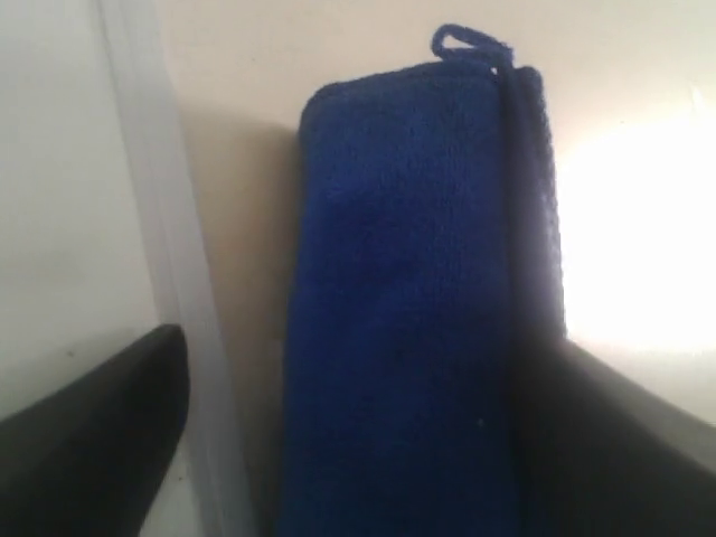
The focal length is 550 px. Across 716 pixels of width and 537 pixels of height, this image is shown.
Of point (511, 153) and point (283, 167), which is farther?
point (283, 167)

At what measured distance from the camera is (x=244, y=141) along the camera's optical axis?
16.1 centimetres

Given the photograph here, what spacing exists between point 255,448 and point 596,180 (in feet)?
0.848

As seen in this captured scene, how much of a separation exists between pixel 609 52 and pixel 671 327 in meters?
0.185

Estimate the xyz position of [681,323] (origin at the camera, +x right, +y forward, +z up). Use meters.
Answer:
(0.219, 0.373, -0.054)

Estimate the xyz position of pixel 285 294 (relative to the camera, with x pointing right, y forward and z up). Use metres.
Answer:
(-0.021, 0.162, -0.015)

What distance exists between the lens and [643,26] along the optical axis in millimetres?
419

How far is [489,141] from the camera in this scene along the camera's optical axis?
11.8 centimetres

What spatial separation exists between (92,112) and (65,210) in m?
0.025

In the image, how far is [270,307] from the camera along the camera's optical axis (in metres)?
0.158

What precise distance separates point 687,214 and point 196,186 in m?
0.396

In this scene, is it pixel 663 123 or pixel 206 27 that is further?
pixel 663 123

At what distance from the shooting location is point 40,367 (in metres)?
0.117

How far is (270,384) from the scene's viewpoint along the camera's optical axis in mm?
153

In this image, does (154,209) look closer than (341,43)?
Yes

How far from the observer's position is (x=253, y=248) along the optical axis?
15.8cm

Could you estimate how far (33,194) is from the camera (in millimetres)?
121

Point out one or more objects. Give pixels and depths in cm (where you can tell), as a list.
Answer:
- blue cloth [403,314]
- whiteboard [56,201]: 12.4 cm
